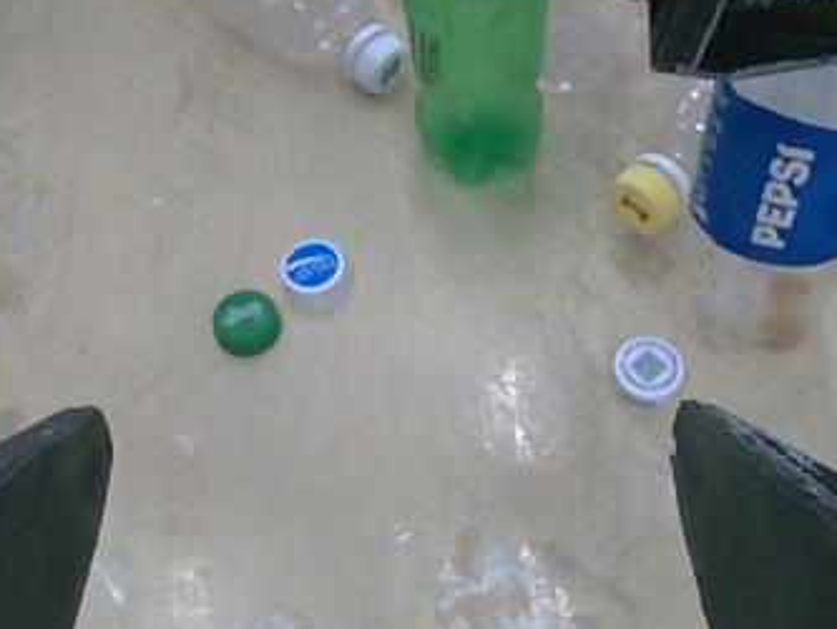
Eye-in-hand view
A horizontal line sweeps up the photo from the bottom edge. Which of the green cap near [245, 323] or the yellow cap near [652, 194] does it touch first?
The green cap
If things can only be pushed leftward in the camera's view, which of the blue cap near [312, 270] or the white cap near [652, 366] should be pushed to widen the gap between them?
The blue cap
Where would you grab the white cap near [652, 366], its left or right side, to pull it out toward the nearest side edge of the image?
Right
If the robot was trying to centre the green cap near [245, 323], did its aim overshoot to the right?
Yes
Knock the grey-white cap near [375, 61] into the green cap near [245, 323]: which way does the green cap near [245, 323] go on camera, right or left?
Left
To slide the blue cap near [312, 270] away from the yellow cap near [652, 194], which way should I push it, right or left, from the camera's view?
Left
